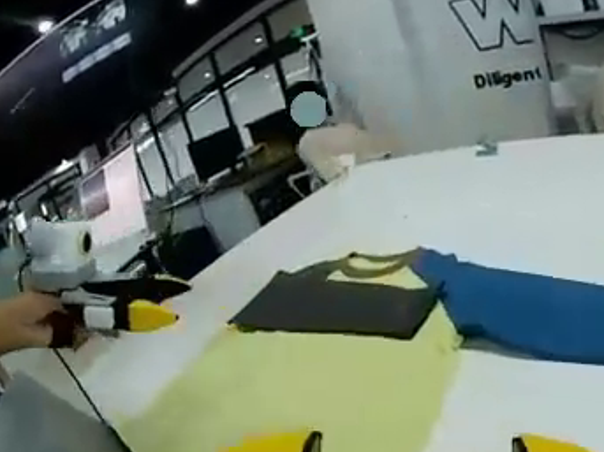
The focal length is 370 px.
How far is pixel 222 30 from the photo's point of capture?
420.0cm

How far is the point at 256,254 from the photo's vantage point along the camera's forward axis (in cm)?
85.5

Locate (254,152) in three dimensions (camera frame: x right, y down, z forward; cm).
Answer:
(-36.7, -54.4, 271.7)

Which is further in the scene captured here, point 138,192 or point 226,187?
point 226,187

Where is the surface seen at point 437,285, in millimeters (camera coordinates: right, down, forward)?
(161, 71, 418)

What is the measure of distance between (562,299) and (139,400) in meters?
0.56

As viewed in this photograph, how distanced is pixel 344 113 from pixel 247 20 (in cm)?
219.0

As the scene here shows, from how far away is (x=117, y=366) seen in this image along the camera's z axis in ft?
1.97

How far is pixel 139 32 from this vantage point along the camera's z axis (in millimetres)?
774

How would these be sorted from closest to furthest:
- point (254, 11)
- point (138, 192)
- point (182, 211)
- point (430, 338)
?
point (430, 338) < point (138, 192) < point (182, 211) < point (254, 11)

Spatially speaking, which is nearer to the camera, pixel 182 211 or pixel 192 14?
pixel 182 211

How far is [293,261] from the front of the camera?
2.351 feet

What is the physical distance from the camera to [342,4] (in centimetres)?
261.1

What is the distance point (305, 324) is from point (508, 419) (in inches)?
11.41

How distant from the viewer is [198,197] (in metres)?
2.90

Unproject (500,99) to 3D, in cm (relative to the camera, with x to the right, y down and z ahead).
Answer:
(142.6, -100.8, 240.2)

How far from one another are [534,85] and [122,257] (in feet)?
8.94

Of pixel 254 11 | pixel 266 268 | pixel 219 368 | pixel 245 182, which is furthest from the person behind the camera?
pixel 254 11

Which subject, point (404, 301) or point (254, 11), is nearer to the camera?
point (404, 301)

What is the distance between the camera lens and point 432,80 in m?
2.68

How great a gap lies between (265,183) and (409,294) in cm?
222.0

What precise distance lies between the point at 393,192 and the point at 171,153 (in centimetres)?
547.1

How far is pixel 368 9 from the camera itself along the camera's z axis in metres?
2.50
